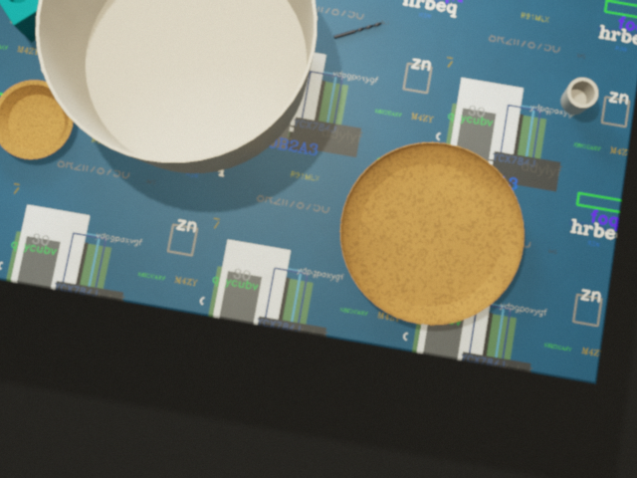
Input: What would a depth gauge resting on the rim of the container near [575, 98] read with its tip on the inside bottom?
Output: Approx. 0.026 m
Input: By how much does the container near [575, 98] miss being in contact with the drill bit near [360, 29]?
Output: Approx. 0.200 m
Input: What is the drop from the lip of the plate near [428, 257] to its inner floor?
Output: Approx. 0.015 m
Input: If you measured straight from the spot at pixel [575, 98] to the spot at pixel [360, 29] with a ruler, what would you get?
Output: Approx. 0.231 m
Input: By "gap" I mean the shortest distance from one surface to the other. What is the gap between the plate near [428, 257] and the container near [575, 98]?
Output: Approx. 0.098 m
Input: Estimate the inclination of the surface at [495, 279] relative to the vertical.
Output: Approx. 61°
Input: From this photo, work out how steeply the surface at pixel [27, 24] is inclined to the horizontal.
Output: Approx. 90°
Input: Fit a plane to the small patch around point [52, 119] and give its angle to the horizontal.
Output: Approx. 0°
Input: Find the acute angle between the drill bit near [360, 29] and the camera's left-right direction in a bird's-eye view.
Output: Approx. 17°
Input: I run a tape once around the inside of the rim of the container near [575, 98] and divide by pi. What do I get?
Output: Approx. 0.024 m
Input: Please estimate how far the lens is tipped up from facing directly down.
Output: Approx. 7°
